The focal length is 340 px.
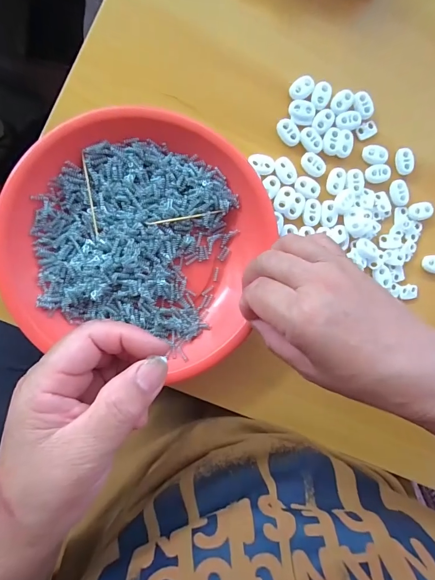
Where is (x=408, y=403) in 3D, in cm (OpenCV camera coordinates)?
(10.0, 5.9, 17.7)

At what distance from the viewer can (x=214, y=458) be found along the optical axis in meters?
0.24

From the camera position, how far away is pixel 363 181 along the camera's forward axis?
11.31 inches

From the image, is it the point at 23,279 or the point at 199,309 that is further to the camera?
the point at 199,309

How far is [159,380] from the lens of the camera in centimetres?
17.6

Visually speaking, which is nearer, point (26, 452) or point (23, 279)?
point (26, 452)

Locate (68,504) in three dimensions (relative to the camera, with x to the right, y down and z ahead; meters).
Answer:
(-0.067, 0.097, 0.154)

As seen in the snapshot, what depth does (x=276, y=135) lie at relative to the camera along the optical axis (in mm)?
281

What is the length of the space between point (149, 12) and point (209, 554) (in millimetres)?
368

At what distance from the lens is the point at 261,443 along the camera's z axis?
0.811 feet

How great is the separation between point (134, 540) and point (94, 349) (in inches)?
5.62

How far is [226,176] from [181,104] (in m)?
0.07

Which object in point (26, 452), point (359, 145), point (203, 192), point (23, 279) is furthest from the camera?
point (359, 145)

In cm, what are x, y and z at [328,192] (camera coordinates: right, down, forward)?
(9.3, -8.2, 28.5)

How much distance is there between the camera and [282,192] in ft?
0.91

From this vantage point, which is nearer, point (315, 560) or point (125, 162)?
point (315, 560)

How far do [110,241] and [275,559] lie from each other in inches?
8.76

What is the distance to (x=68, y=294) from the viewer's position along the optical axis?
0.804 ft

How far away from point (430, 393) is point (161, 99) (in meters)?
0.27

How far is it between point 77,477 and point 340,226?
25.3cm

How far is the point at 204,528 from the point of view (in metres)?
0.19

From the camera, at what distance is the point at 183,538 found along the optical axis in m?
0.19

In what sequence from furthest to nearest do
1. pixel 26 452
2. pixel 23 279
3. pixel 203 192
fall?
pixel 203 192 → pixel 23 279 → pixel 26 452
